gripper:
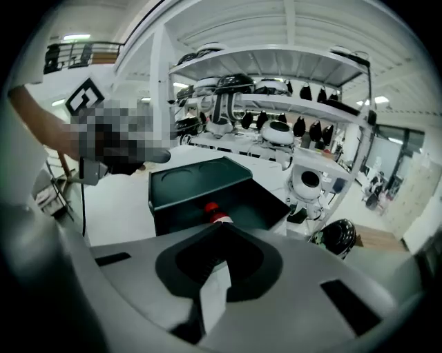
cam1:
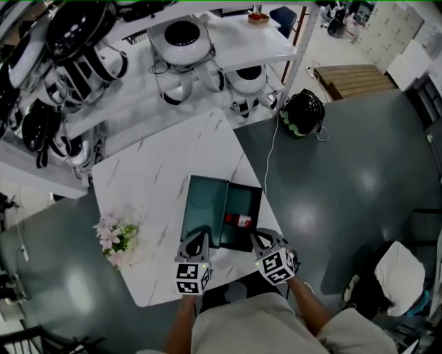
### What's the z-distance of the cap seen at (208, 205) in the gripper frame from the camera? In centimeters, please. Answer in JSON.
{"value_cm": 21.3}

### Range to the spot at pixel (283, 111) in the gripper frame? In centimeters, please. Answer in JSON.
{"value_cm": 102.8}

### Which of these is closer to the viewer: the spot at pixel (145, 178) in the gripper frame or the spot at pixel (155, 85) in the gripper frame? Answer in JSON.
{"value": "spot at pixel (145, 178) in the gripper frame"}

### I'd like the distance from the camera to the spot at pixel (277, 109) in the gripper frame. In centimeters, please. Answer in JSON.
{"value_cm": 103.9}

